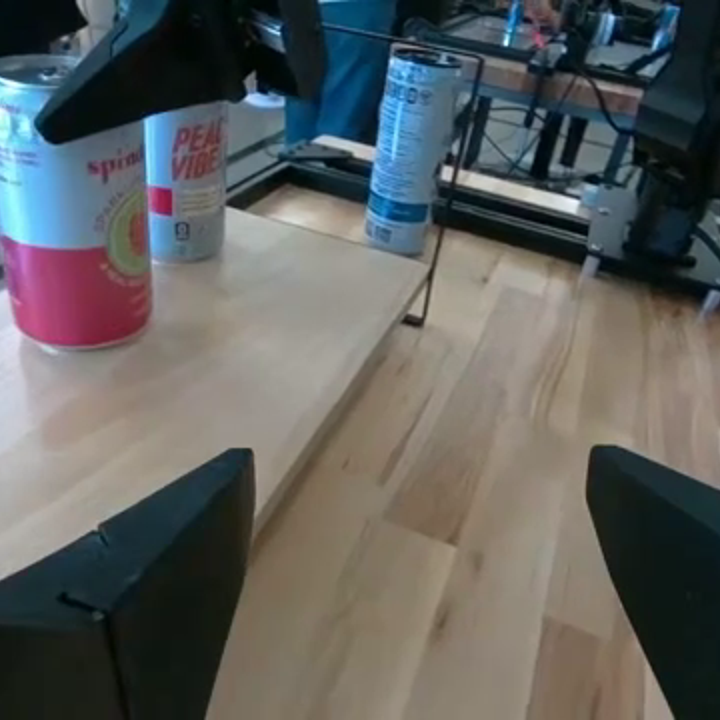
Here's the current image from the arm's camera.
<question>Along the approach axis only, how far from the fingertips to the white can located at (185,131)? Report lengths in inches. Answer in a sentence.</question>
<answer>The forward offset of the white can located at (185,131) from the gripper's fingertips along the tool axis is 10.9 inches.</answer>
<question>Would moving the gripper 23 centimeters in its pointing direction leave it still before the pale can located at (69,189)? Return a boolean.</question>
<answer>False</answer>
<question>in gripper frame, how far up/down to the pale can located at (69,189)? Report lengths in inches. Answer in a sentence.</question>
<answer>For the arm to point straight at the pale can located at (69,189), its up/down shift in the gripper's own frame is 1.3 inches up.</answer>
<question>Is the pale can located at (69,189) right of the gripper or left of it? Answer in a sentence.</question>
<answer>The pale can located at (69,189) is positioned to the gripper's left.</answer>
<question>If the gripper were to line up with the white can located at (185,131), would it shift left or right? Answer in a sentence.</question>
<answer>To center on the white can located at (185,131), the arm must translate left.</answer>
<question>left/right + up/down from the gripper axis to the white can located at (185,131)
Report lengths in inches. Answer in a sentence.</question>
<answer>The alignment correction needed for the white can located at (185,131) in the end effector's frame is 4.4 inches left and 2.2 inches up.</answer>
